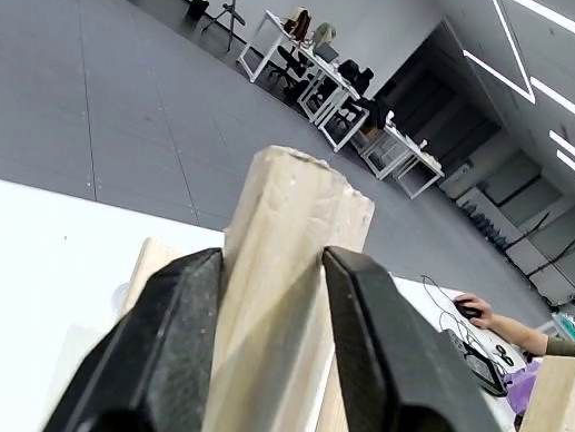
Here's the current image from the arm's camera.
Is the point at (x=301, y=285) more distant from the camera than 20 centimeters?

No.

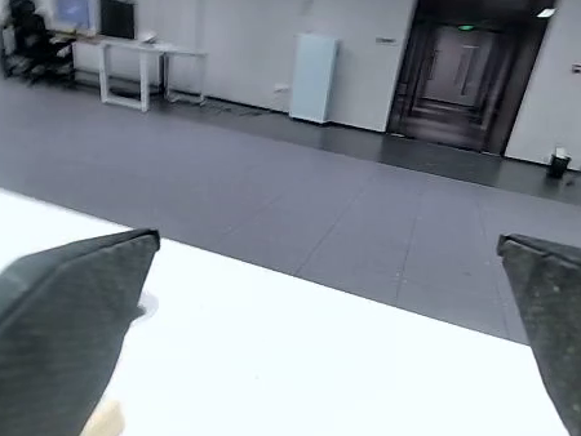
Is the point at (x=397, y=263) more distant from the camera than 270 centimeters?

No.

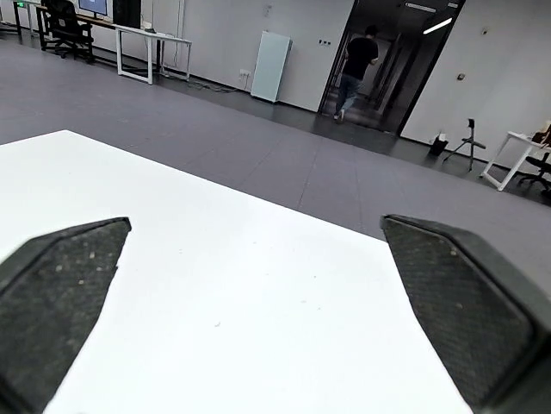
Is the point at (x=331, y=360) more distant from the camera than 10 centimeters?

Yes.

